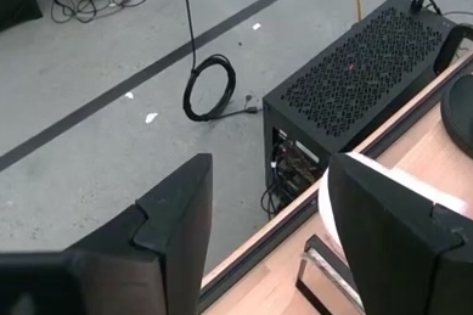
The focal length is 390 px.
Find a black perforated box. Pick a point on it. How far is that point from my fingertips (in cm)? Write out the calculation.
Where the fingertips would meet: pixel (275, 174), depth: about 11.0 cm
Black perforated box: pixel (339, 96), depth: about 100.7 cm
Ahead = object depth - fingertip depth = 100.7 - 11.0 = 89.7 cm
Right of the fingertips: about 24.8 cm
Down from the fingertips: about -4.2 cm
Total distance = sqrt(ahead^2 + right^2 + down^2) = sqrt(89.7^2 + 24.8^2 + (-4.2)^2) = 93.2 cm
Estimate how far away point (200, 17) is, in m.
2.102
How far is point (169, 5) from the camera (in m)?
2.171
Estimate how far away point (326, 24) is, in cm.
200.1
